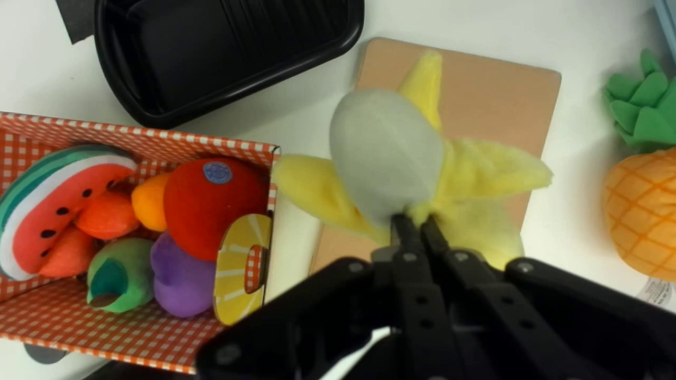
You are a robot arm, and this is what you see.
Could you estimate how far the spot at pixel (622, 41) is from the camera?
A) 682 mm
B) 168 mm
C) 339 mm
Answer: C) 339 mm
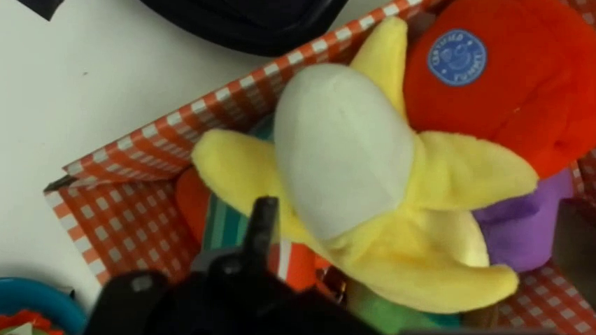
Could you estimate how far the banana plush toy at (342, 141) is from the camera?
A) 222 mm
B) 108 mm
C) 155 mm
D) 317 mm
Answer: C) 155 mm
